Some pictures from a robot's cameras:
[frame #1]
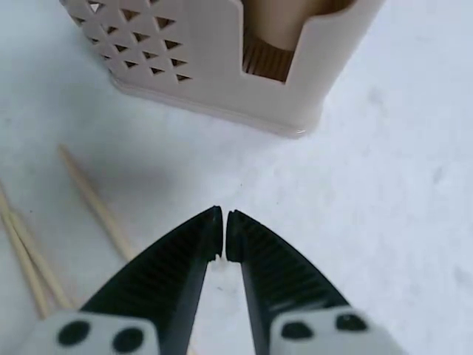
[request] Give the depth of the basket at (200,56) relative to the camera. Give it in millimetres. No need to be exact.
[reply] approximately 170 millimeters
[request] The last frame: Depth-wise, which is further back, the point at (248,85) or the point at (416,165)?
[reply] the point at (416,165)
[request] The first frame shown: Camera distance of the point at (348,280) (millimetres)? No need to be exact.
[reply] approximately 197 millimeters
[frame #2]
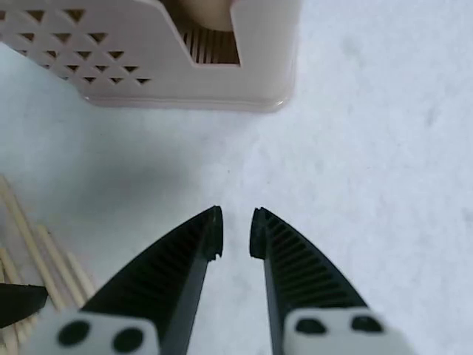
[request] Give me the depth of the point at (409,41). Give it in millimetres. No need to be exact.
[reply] approximately 210 millimeters
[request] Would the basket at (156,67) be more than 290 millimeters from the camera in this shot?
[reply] no
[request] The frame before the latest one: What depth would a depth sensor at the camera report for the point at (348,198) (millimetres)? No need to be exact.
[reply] approximately 210 millimeters
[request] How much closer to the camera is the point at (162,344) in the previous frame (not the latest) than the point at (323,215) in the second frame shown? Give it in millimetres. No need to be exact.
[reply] 124 millimeters
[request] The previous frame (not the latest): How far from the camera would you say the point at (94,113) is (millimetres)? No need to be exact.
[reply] approximately 221 millimeters
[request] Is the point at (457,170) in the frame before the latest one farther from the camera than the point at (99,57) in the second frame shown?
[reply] yes
